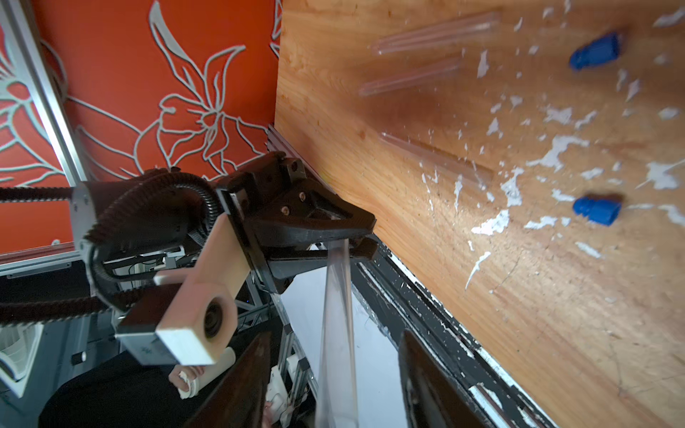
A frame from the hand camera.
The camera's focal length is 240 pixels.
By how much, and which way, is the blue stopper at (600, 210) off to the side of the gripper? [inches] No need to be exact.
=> Right 7 in.
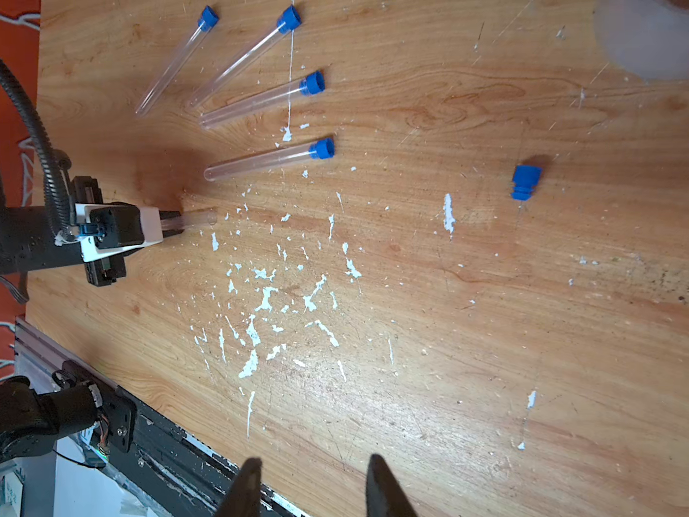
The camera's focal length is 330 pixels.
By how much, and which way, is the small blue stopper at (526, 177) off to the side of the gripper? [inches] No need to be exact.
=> Right 6 in.
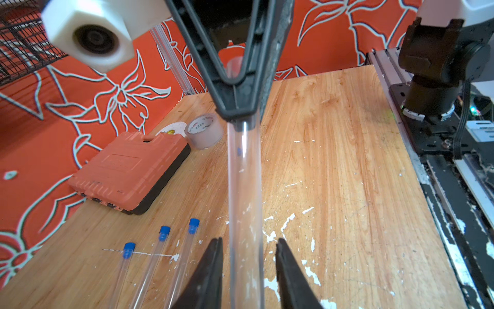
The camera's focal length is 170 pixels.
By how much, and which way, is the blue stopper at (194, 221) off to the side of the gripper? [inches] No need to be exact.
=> Left 4 in.
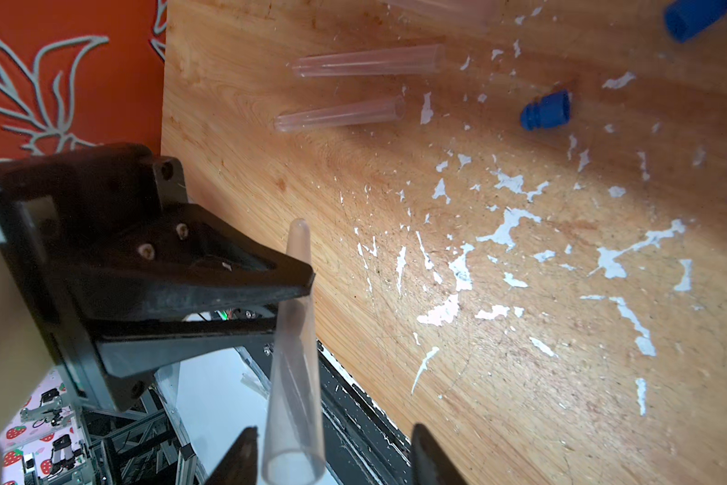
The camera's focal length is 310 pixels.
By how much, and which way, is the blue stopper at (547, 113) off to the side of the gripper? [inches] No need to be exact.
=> Right 4 in.
